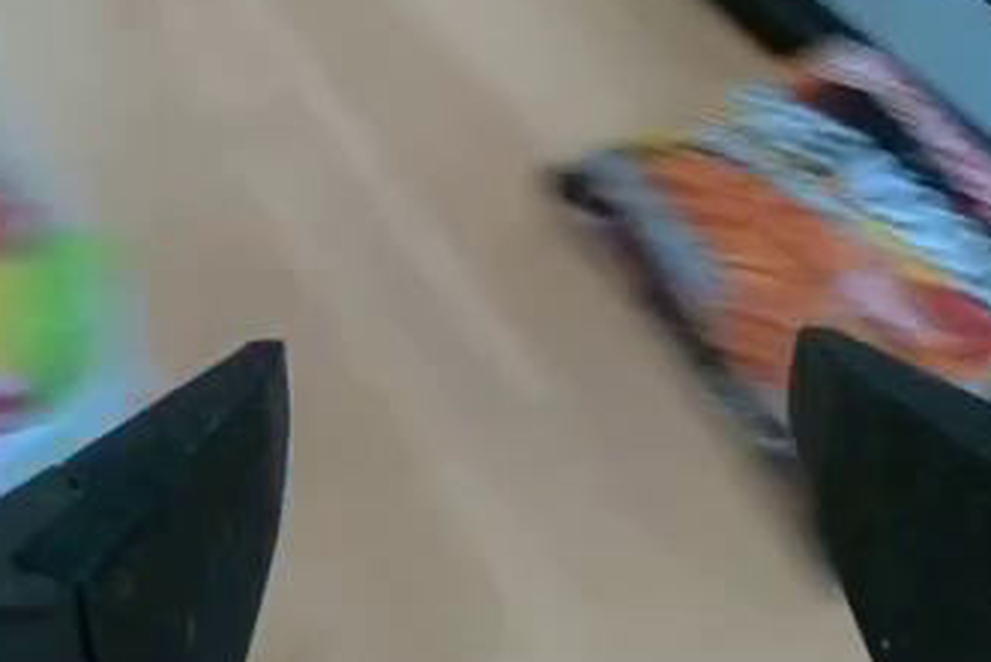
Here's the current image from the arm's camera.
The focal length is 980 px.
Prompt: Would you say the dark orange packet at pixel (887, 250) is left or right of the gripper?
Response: right

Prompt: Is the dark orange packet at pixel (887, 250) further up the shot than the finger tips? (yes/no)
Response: Yes

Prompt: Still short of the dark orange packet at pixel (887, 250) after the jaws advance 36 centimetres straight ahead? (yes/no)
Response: No

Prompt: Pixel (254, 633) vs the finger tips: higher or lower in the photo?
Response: Lower

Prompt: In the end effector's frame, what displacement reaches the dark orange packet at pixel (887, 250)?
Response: Right by 11.5 centimetres, down by 4.4 centimetres, forward by 15.5 centimetres

